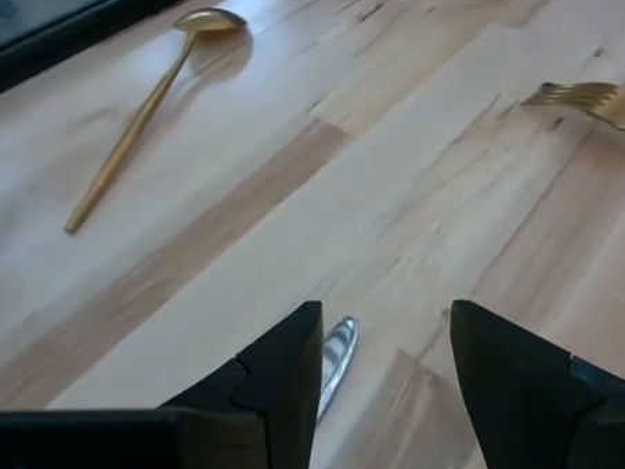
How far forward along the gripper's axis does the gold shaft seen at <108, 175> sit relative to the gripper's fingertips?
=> I'd say 14.3 cm.
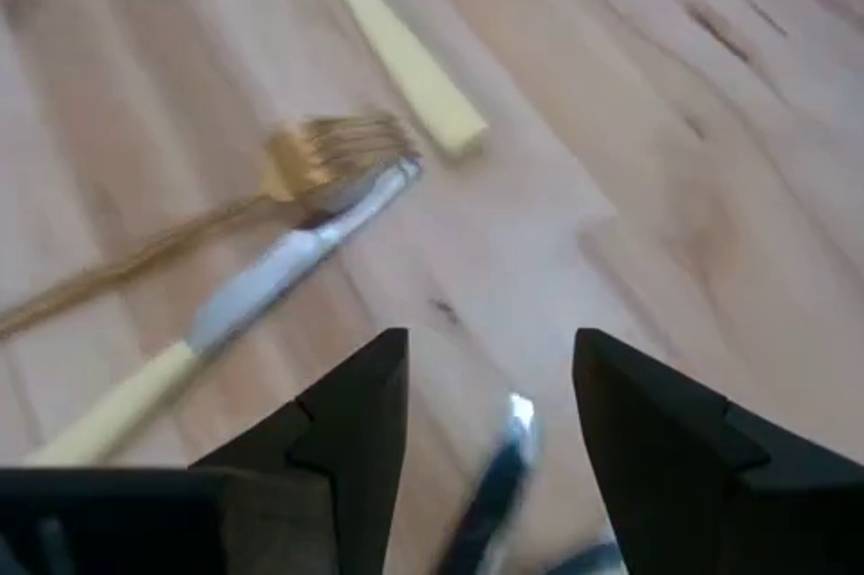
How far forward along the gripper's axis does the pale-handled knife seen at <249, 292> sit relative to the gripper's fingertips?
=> I'd say 10.0 cm.
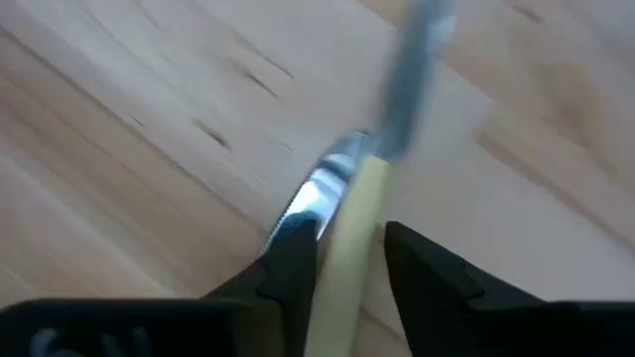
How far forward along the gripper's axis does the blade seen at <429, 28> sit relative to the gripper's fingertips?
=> I'd say 3.6 cm.
